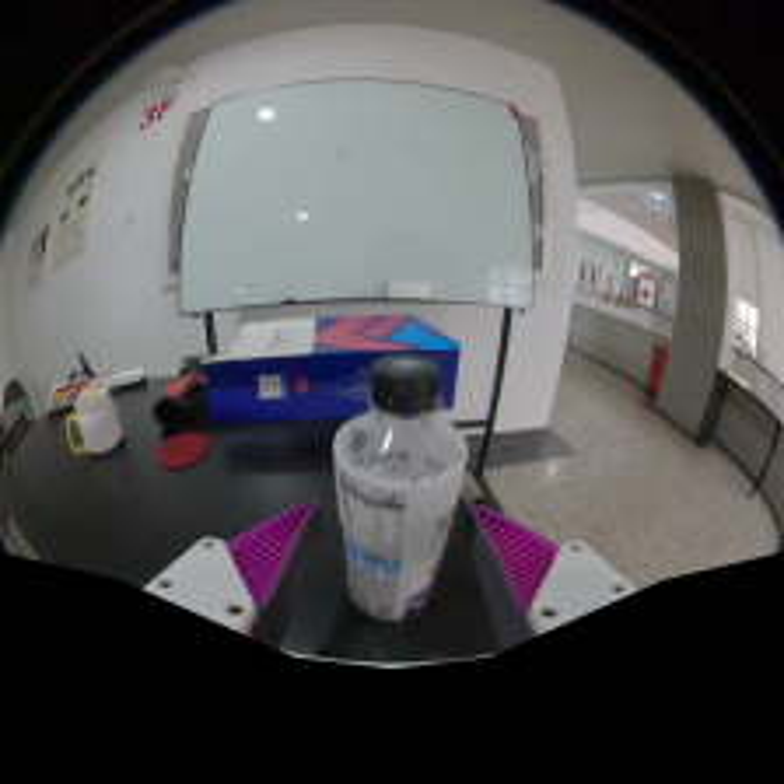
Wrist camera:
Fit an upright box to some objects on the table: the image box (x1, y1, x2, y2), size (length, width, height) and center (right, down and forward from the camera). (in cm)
clear plastic bottle: [332, 354, 469, 620]; [6.1, 3.5, 19.1]; [0.1, 8.1, 16.0] cm

